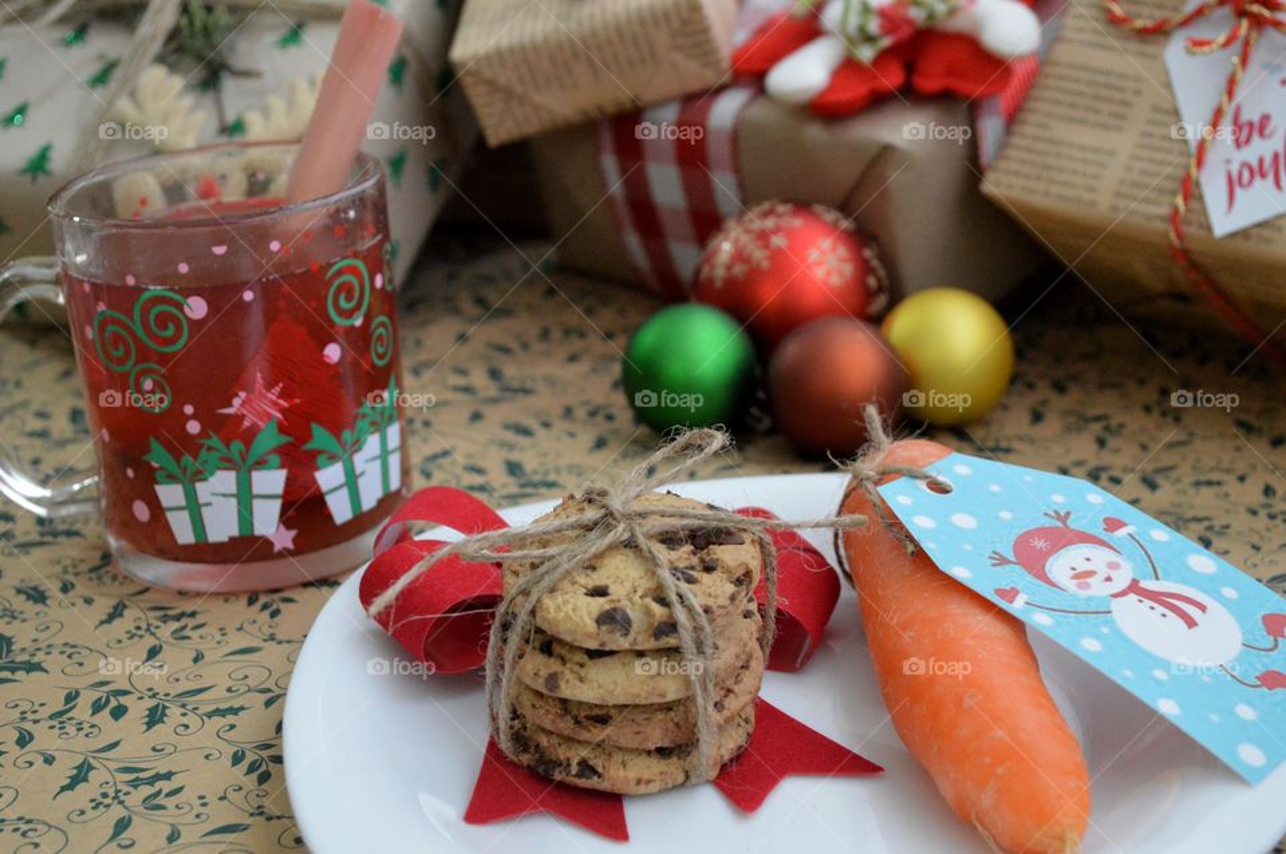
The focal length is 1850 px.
[request] Quick one: depth of the red fabric bow at (464, 636)? I need it in m. Round it. Answer in JSON.
[reply] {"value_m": 0.43}
[request] What depth would a depth sensor at the camera report for the wrapped gift box at (807, 163)? I need it in m. Round it. Answer in JSON.
[reply] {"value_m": 0.62}
[request] Say which is more distant from the camera: the red and white checkered ribbon at (674, 182) or the chocolate chip cookie at (634, 584). Answer in JSON.
[reply] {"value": "red and white checkered ribbon"}
[request] What depth would a depth sensor at the camera report for the spot at (4, 244)? I need it in m. Round it. Answer in JSON.
[reply] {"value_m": 0.64}
[request] Depth estimate for the spot at (1229, 46), please. I need it in m. Round it. Answer in JSON.
[reply] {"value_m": 0.56}
